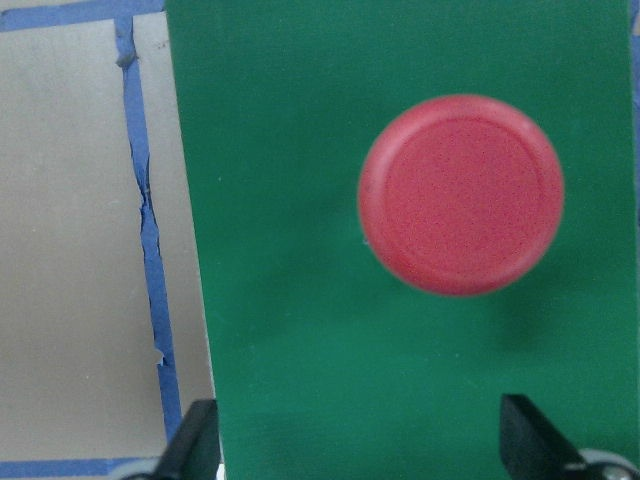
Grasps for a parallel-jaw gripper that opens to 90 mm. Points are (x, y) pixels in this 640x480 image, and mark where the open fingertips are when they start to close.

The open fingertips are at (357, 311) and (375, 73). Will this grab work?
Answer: No

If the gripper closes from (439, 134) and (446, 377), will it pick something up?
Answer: No

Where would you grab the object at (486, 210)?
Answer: [[445, 316], [456, 66]]

